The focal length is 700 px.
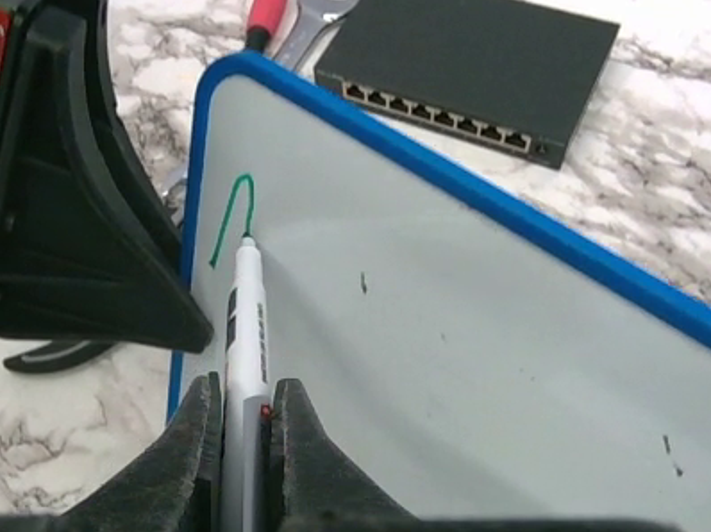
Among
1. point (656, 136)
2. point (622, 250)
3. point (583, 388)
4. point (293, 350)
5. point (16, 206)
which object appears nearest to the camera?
point (583, 388)

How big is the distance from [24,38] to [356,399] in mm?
135

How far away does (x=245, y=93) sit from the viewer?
0.632 ft

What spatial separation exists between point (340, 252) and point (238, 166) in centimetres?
4.0

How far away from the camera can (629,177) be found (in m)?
0.415

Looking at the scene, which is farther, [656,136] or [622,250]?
[656,136]

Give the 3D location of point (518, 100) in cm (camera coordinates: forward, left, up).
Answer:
(41.6, -9.2, 9.4)

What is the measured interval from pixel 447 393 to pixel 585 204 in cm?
24.6

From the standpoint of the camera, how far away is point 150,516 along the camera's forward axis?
77 mm

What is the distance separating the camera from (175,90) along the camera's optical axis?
0.468 metres

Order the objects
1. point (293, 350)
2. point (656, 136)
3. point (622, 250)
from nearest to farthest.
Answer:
point (293, 350)
point (622, 250)
point (656, 136)

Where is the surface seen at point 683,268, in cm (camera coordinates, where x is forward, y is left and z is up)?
(38.4, -17.1, -0.2)

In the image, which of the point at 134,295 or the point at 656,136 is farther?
the point at 656,136

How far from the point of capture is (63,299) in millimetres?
216

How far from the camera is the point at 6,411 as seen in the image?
1.164 feet

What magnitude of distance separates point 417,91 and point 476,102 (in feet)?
0.114

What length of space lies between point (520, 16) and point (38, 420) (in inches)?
14.54

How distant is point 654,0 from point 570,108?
0.452ft

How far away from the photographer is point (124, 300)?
0.731 ft

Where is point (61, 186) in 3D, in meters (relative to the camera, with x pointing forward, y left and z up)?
(0.194, 0.084, 0.023)

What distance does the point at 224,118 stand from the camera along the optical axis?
20.0 centimetres

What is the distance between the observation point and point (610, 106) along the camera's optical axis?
44.3cm

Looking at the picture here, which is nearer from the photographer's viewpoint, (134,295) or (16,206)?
(16,206)
